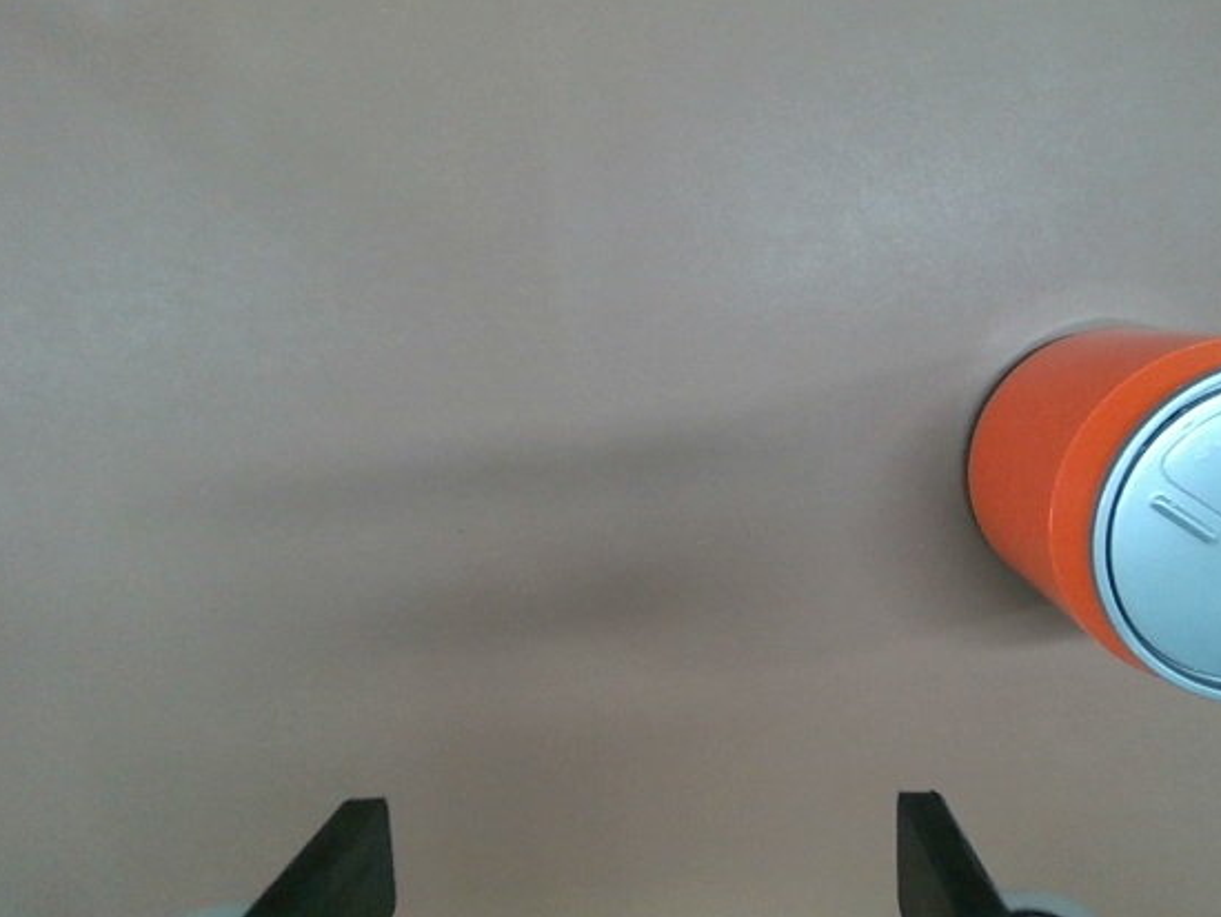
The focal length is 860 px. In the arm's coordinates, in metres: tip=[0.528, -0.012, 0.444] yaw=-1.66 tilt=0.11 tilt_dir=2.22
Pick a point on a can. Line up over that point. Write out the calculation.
Can: at (1197, 491)
Spot straight below the gripper: (733, 456)
Error right in the picture: about 0.220 m
Error up in the picture: about 0.014 m (measured parallel to the ground, though from here the point appears below the landing spot)
Picture right, in the arm's axes = (cos(yaw), sin(yaw)) = (cos(-1.66), sin(-1.66)) = (-0.089, -0.996)
Picture up, in the arm's axes = (-sin(yaw), cos(yaw)) = (0.996, -0.089)
Move = error right * picture right + error up * picture up = 0.220 * (-0.089, -0.996) + 0.014 * (0.996, -0.089) = (-0.006, -0.220) m
Goal = tip + move = (0.528, -0.012) + (-0.006, -0.220) = (0.522, -0.232) m
Distance to move = sqrt((-0.006)^2 + (-0.220)^2) = 0.220 m
Lined up already (within 0.02 m)? 0.220 >= 0.02, so no
